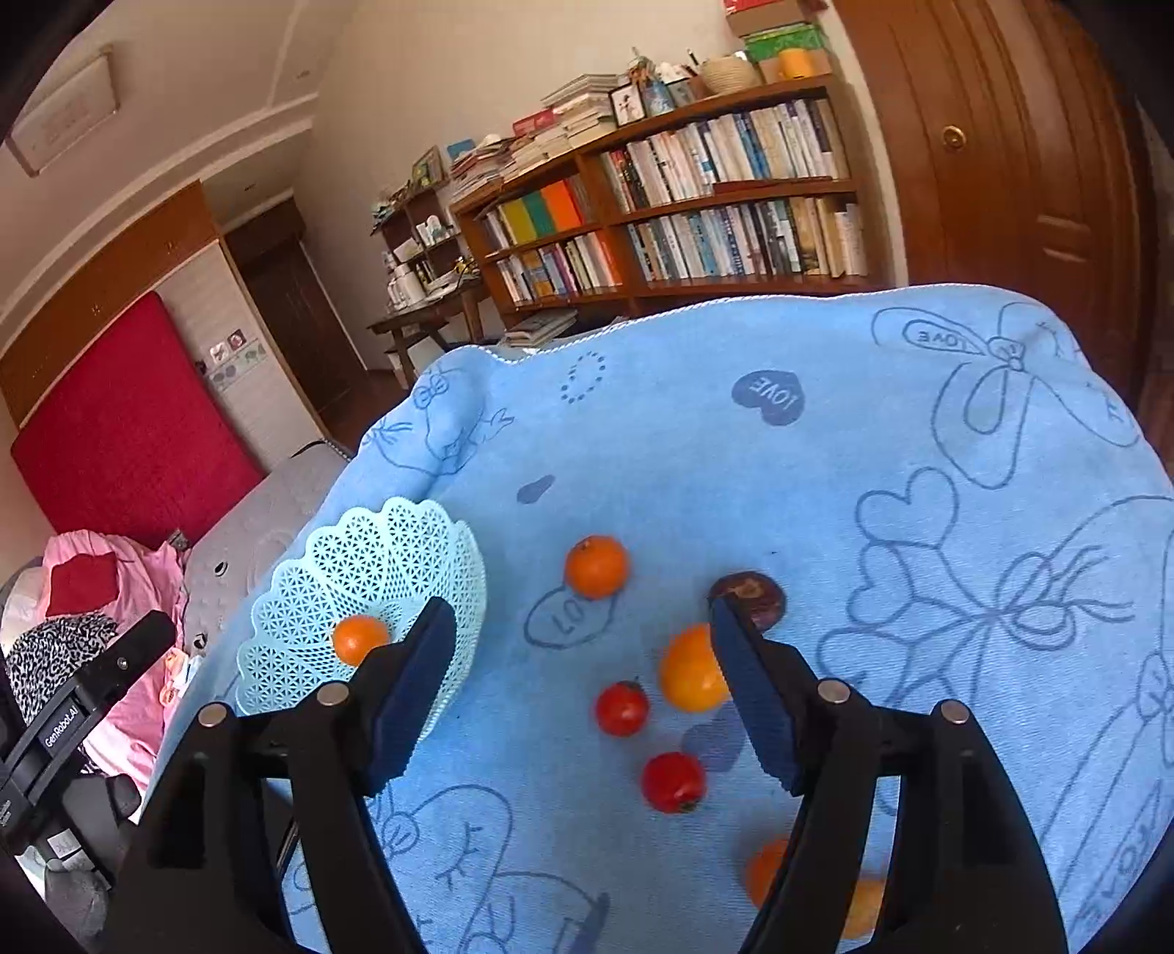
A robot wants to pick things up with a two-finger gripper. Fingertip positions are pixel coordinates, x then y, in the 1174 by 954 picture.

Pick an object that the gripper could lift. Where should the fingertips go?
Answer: [[558, 598], [643, 550]]

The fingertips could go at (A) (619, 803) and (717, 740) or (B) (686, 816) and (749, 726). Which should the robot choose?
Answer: A

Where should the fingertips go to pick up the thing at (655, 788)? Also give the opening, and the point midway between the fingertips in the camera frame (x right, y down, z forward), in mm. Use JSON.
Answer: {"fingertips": [[639, 825], [713, 745]], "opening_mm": 51, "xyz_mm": [42, 136, 167]}

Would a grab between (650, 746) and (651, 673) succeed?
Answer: No

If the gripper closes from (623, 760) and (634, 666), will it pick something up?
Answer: Yes

